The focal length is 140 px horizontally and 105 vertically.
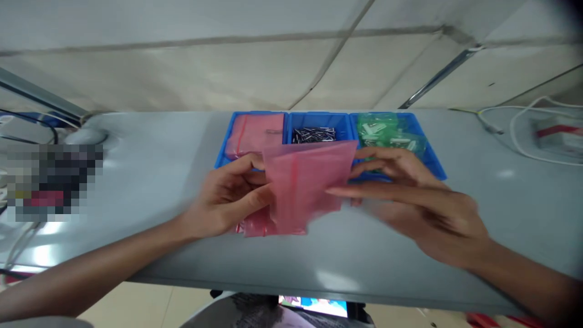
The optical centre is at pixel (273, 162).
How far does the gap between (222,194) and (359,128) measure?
23.0 cm

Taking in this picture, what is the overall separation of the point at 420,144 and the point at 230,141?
26.9cm

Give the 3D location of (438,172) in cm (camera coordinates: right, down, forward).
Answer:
(20.8, 1.7, 18.1)

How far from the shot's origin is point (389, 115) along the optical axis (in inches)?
8.90

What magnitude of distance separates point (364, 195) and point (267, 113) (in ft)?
0.704

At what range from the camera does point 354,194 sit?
12.1 cm

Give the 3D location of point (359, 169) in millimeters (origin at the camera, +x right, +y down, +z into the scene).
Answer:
(98, 10, 162)

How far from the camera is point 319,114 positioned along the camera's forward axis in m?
0.243

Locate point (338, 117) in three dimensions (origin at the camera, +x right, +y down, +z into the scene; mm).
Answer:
(113, -102, 244)

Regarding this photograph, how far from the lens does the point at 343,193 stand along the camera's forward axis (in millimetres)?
124

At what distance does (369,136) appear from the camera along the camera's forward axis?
0.719 ft

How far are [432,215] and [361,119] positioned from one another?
18.5 cm

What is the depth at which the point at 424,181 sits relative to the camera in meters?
0.128

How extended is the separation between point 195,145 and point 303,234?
0.899 ft

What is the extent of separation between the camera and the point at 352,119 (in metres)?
0.230

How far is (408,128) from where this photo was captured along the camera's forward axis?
227mm

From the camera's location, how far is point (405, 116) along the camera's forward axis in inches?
9.17
